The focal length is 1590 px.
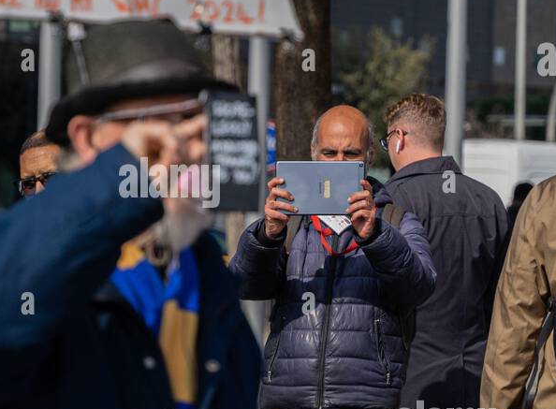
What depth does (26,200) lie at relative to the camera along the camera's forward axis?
2276 mm

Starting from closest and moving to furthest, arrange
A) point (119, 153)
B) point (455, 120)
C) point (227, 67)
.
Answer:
1. point (119, 153)
2. point (227, 67)
3. point (455, 120)

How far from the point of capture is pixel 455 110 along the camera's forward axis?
83.2 ft

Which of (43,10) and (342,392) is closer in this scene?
(43,10)

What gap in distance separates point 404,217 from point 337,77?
51.2 metres

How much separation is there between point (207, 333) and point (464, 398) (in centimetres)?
333

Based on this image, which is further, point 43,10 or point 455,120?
point 455,120

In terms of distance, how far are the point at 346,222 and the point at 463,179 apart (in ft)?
3.19

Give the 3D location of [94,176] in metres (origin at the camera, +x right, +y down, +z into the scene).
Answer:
(-0.26, -0.04, 2.21)

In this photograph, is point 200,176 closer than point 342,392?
Yes

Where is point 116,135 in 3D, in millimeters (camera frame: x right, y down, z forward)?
(-234, -101, 2302)

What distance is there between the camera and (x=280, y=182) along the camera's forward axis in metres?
5.02

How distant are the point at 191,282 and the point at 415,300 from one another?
111 inches

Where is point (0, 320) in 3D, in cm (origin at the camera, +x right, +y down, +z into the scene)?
(-39, 16, 222)

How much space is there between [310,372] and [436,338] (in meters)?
0.82

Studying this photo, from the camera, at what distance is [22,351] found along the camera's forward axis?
225cm

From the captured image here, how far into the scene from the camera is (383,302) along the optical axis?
5360 mm

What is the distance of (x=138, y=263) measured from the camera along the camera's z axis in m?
2.48

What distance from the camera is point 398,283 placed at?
205 inches

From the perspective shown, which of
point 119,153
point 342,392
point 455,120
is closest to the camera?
point 119,153

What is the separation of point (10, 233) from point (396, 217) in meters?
3.48

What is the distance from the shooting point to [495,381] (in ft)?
15.7

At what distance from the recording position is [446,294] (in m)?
5.94
